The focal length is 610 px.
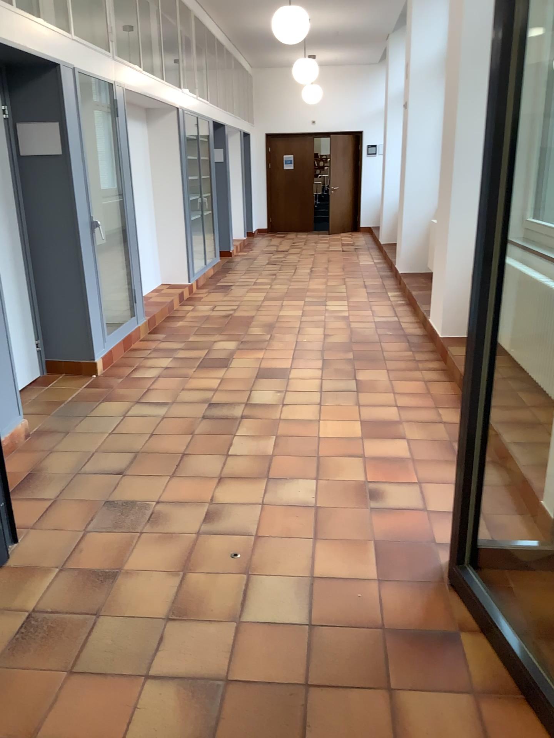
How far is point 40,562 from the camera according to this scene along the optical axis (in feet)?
7.99

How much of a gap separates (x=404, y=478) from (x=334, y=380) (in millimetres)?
1466

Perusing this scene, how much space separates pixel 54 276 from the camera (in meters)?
4.49

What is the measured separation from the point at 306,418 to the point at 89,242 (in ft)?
6.86

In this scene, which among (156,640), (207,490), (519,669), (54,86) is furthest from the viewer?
(54,86)

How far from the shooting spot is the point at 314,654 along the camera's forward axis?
77.1 inches

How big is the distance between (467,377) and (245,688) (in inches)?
47.4

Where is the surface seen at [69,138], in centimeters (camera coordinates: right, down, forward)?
(-141, -152, 419)

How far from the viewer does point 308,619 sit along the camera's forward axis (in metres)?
2.11

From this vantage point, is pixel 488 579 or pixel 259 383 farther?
pixel 259 383

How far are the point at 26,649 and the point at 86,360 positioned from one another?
2924mm

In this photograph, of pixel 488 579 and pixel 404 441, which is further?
pixel 404 441

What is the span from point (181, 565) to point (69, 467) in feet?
3.62

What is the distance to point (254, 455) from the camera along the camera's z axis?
3334 mm

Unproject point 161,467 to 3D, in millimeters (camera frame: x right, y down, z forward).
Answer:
(-598, 557, 3213)

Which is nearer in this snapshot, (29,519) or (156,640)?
(156,640)

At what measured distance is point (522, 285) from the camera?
4137mm

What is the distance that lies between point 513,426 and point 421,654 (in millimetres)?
1808

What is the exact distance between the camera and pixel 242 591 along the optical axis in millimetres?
2262

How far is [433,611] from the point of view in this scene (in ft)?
7.02

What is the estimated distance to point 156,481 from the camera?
121 inches

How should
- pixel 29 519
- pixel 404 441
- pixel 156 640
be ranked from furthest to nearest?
pixel 404 441 > pixel 29 519 > pixel 156 640

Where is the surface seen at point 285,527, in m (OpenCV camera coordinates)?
(0.04, 0.72, 2.66)
